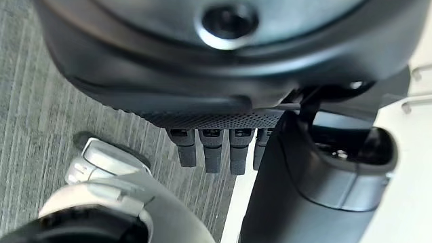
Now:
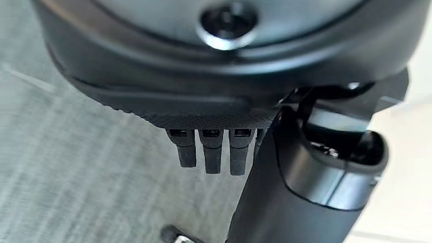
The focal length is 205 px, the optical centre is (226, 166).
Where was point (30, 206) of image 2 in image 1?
out of view
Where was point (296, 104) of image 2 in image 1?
on the gripper
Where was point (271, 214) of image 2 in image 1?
on the gripper
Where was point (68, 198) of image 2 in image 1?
out of view
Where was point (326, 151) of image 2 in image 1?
on the gripper
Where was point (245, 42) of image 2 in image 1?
moved
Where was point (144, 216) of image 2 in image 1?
[48, 125]
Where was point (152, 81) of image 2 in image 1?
on the gripper
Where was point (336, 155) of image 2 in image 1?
on the gripper
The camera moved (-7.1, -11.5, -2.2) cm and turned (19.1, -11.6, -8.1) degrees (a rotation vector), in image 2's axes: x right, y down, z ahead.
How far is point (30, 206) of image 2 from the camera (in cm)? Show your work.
Same point in image 1: out of view, so can't triangulate
Estimated depth ≈ 52.3 cm
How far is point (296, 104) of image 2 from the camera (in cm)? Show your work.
Same point in image 1: it moves with the camera, so can't triangulate
Estimated depth ≈ 6.2 cm
